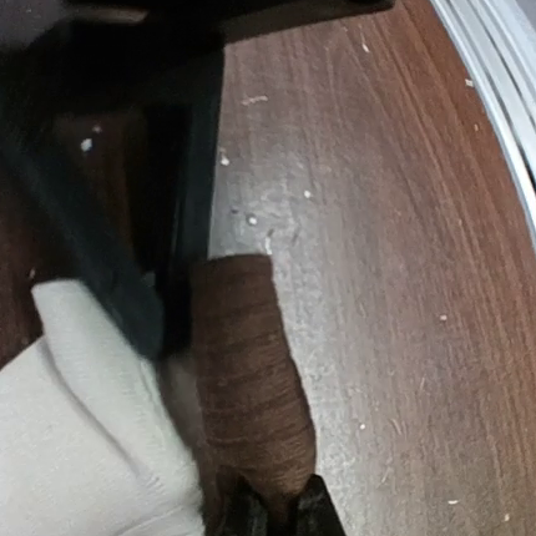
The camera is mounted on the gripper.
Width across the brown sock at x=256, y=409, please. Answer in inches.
I'd put it at 0.9in.
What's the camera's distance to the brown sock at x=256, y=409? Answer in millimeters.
I'd estimate 83mm.
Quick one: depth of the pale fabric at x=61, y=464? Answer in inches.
Around 3.2in.
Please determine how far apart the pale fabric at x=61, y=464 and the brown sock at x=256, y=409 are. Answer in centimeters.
4.8cm or so.
